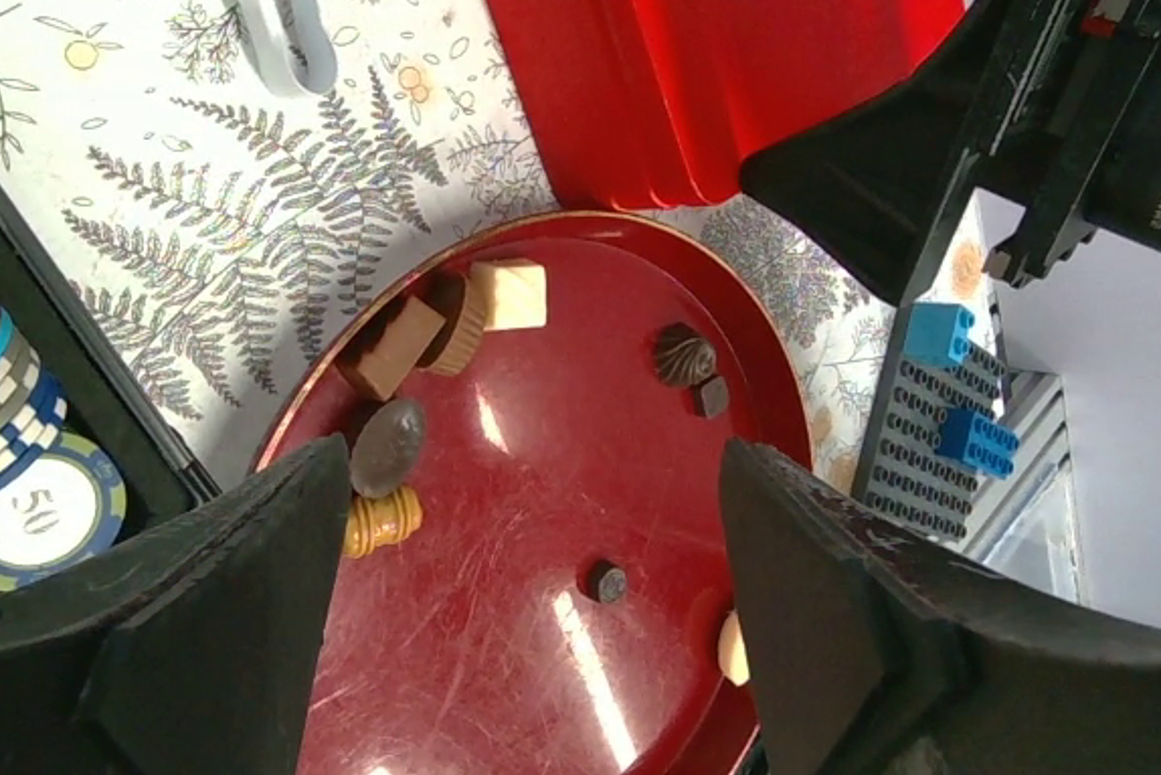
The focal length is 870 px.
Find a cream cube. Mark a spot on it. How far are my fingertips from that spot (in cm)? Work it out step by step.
Where the fingertips would meet: pixel (539, 463), depth ≈ 14.9 cm
Cream cube: pixel (508, 282), depth ≈ 32.4 cm
Ahead = object depth - fingertip depth = 32.4 - 14.9 = 17.5 cm
Right of the fingertips ≈ -1.4 cm
Down from the fingertips ≈ -4.5 cm
Straight-line distance = √(ahead² + right² + down²) = √(17.5² + (-1.4)² + (-4.5)²) = 18.1 cm
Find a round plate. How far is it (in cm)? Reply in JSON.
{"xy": [520, 703], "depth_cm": 36.8}
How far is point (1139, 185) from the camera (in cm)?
23.8
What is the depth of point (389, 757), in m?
0.330
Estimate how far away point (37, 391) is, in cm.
19.4
